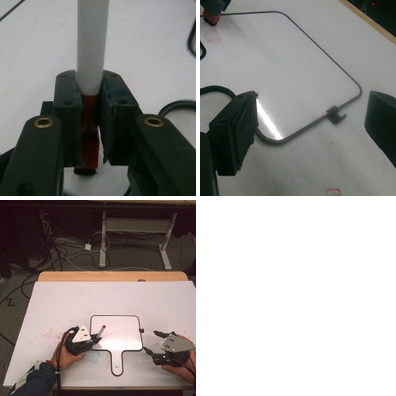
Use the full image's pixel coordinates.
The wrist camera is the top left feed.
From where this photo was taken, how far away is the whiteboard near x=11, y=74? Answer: ~6.2 inches.
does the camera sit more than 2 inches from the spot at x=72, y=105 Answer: Yes.
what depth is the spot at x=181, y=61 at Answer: ~6.5 inches.
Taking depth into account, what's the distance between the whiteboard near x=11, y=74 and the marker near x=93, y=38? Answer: ~3.8 inches.
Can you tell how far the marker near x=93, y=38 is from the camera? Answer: ~3.2 inches.
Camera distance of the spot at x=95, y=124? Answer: ~4.0 inches.
